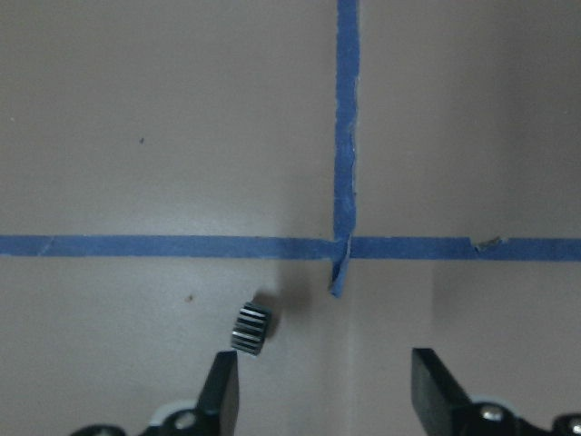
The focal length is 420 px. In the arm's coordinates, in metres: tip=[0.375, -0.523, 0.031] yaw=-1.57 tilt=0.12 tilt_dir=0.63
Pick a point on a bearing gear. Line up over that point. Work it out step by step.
Bearing gear: pixel (252, 326)
Where the gripper would land: (323, 341)
Gap right in the image ≈ -0.030 m
Gap up in the image ≈ 0.011 m
Image right, in the arm's axes = (cos(yaw), sin(yaw)) = (cos(-1.57), sin(-1.57)) = (0.001, -1.000)
Image up, in the arm's axes = (-sin(yaw), cos(yaw)) = (1.000, 0.001)
Move = gap right · image right + gap up · image up = -0.030 · (0.001, -1.000) + 0.011 · (1.000, 0.001) = (0.011, 0.030) m
Target = tip + move = (0.375, -0.523) + (0.011, 0.030) = (0.386, -0.493) m
Distance to move = √(0.011² + 0.030²) = 0.032 m
Lined up to begin with (within 0.02 m)? 0.032 ≥ 0.02, so no
